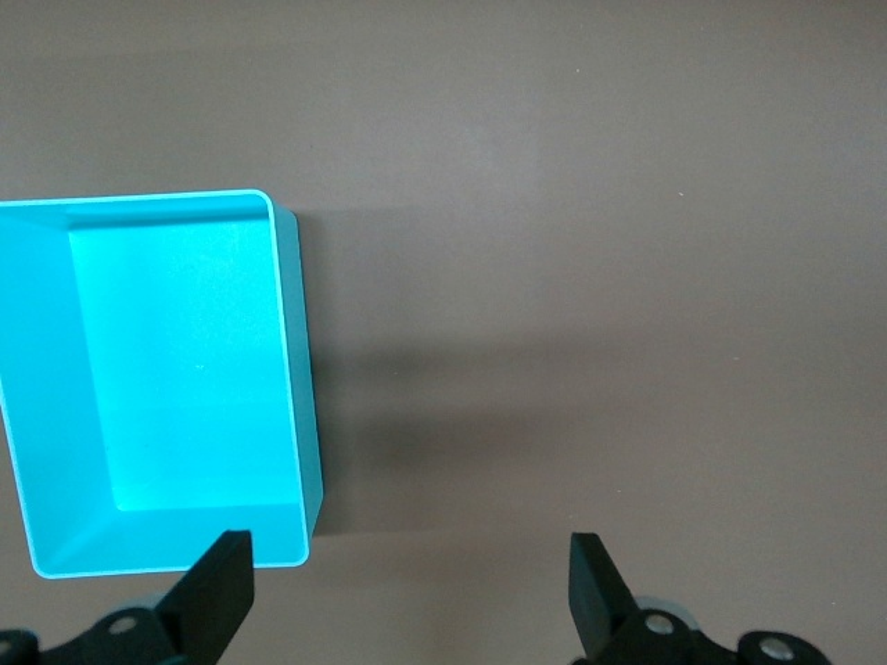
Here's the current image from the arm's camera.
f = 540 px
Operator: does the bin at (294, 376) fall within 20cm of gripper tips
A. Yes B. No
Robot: B. No
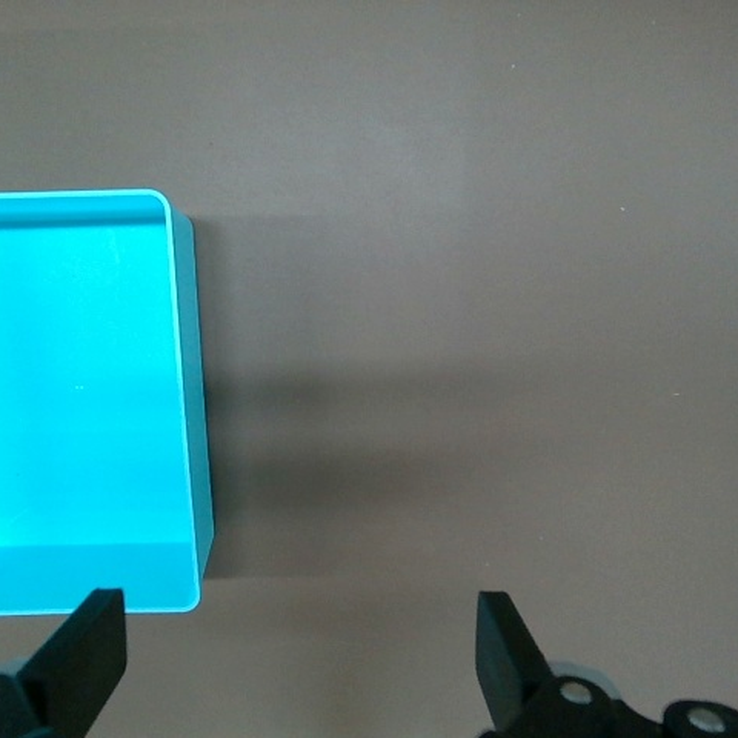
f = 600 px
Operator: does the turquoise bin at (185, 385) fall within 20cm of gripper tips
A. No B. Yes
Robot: A. No
